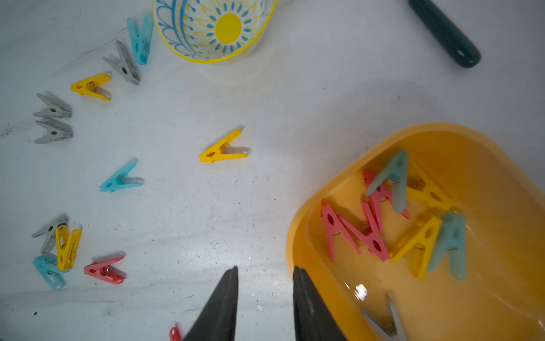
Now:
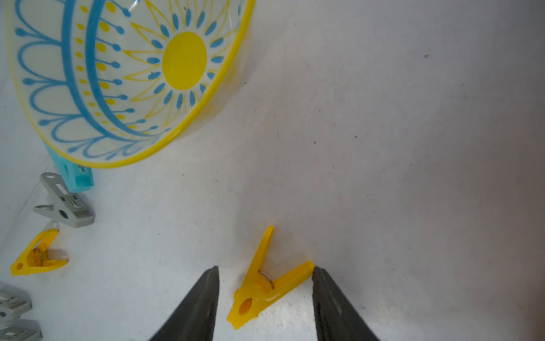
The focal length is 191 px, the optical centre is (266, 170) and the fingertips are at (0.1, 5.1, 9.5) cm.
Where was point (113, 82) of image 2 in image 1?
[189, 18]
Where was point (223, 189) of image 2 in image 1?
[219, 101]
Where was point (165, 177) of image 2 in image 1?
[192, 81]
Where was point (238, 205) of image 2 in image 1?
[223, 113]
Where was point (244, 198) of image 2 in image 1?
[228, 111]
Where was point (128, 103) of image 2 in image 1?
[192, 33]
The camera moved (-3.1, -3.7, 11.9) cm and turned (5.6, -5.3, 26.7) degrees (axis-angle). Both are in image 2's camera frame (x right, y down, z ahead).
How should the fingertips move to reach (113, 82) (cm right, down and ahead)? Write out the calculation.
Match in image 1: (189, 18)
Lens distortion: small, but non-square pixels can throw off triangulation
Depth by eye: about 12.1 cm
Right of the camera: about -9.7 cm
Down from the camera: about -5.2 cm
Offset = (right, down, depth) - fingertips = (-9.7, -5.2, 12.1) - (0.1, 5.1, 9.5) = (-9.8, -10.3, 2.6) cm
Is that point where the fingertips would close? no
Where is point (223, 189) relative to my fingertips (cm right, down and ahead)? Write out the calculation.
Match in image 1: (219, 101)
Lens distortion: small, but non-square pixels can throw off triangulation
Depth by eye: about 11.9 cm
Right of the camera = (x - centre x) * depth / focal length = (223 - 266) * 11.9 / 191 = -2.7 cm
Down from the camera = (y - centre y) * depth / focal length = (189 - 170) * 11.9 / 191 = 1.2 cm
Offset = (right, down, depth) - fingertips = (-2.7, 1.2, 11.9) - (0.1, 5.1, 9.5) = (-2.8, -3.9, 2.4) cm
Is that point where the fingertips would close? no
